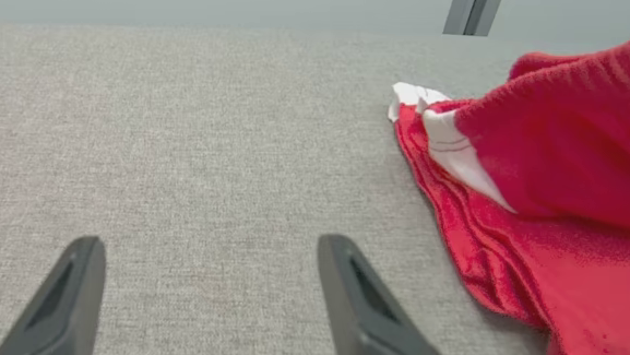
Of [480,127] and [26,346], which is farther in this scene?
[480,127]

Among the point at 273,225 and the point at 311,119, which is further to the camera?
the point at 311,119

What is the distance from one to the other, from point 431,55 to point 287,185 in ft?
0.606

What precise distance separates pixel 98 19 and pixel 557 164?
0.545 meters

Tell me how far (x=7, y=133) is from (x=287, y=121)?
14.0cm

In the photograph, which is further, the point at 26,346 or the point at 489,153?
the point at 489,153

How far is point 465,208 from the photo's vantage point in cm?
22.4

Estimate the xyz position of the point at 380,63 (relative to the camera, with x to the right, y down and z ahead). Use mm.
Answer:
(40, -72, 352)

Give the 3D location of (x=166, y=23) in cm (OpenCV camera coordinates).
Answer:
(-17.5, -18.2, 61.4)

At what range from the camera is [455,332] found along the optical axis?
0.190 m

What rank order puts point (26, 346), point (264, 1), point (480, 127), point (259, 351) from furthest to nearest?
1. point (264, 1)
2. point (480, 127)
3. point (259, 351)
4. point (26, 346)

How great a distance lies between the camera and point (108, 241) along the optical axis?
19.6 centimetres

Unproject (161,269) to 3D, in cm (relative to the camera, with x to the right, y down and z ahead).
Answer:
(-5.6, 3.4, 19.0)

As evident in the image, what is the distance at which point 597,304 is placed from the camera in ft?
0.598

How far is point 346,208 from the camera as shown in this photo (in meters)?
0.228

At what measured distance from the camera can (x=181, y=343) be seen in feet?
0.555

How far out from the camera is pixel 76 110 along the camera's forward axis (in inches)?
10.46

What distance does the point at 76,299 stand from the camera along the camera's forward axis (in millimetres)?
80

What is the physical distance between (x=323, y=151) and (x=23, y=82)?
6.95 inches

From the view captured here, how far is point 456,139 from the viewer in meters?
0.223

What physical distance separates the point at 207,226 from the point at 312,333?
0.197ft

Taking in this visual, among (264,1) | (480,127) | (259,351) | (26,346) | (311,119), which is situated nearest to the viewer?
(26,346)

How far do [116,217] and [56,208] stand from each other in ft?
0.085
